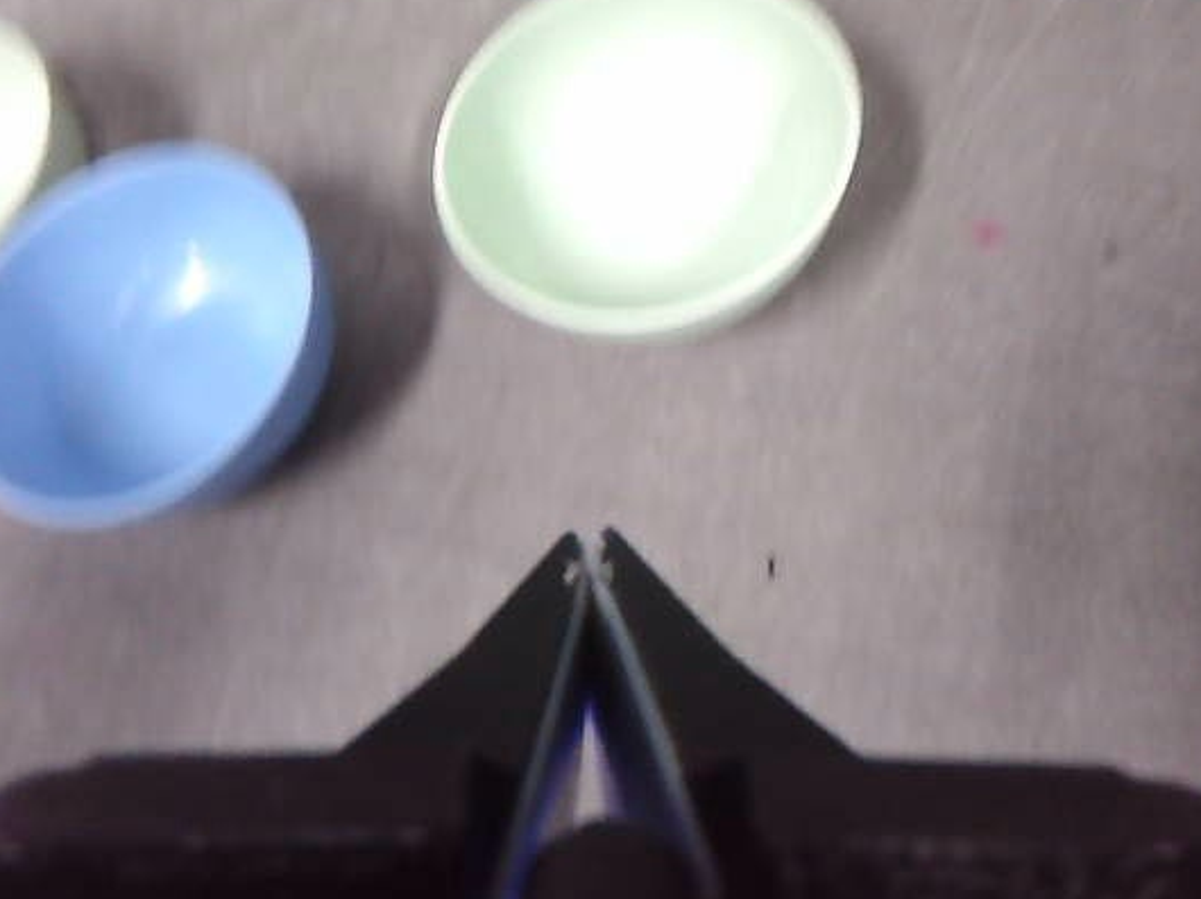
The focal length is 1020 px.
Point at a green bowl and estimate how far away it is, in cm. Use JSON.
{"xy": [646, 139], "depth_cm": 38.0}
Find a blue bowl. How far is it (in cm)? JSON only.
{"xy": [132, 331], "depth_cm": 40.4}
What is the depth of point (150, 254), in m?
0.399
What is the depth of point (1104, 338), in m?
0.318
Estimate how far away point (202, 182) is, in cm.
37.6
